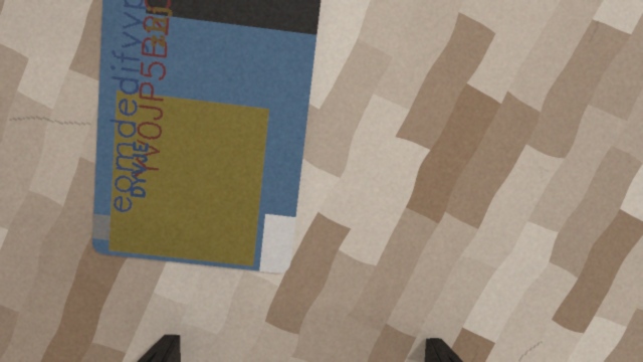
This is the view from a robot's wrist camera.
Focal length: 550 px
### what's the in-plane offset to the card near 202,130 from the tool tip's line
2.6 cm to the left; 6.3 cm up

### Give me the range from the camera to the card near 202,130.
~14.3 cm

